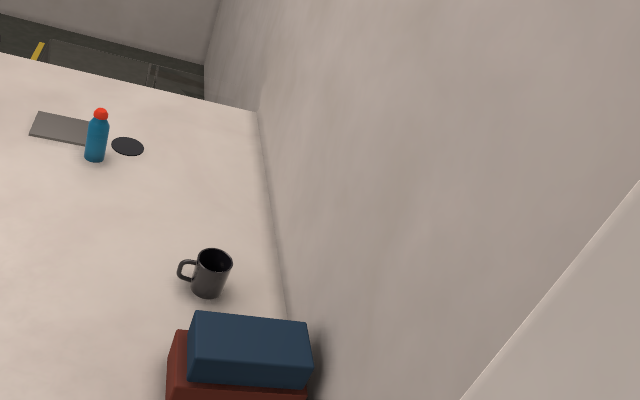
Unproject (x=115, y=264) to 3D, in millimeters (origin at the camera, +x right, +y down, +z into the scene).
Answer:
(-456, 144, 1289)

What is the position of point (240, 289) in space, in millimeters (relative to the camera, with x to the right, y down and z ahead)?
(-187, 211, 1363)

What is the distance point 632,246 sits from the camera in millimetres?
257

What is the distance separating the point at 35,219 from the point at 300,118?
685 mm

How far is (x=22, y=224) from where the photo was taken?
1.285m

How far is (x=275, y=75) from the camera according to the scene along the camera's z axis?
1896 mm

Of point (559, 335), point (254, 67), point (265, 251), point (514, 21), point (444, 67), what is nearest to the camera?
point (559, 335)

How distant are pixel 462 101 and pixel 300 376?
574 millimetres

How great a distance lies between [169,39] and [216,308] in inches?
115.67

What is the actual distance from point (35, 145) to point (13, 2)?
2529 millimetres

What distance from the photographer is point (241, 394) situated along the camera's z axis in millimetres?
1044

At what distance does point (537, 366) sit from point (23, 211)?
128.9 centimetres

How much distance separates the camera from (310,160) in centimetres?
139.1

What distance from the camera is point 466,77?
804mm

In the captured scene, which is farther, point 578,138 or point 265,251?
point 265,251

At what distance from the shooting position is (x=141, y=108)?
1833 mm

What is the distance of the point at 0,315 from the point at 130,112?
2.806ft

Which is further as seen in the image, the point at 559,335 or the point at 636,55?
the point at 636,55

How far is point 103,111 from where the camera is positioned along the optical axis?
1.476m

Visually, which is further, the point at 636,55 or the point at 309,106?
the point at 309,106

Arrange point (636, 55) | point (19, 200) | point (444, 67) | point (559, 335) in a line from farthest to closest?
point (19, 200)
point (444, 67)
point (636, 55)
point (559, 335)

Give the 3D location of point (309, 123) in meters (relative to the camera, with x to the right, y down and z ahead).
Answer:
(-0.026, -0.192, 1.452)

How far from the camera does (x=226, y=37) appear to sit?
3.155 meters
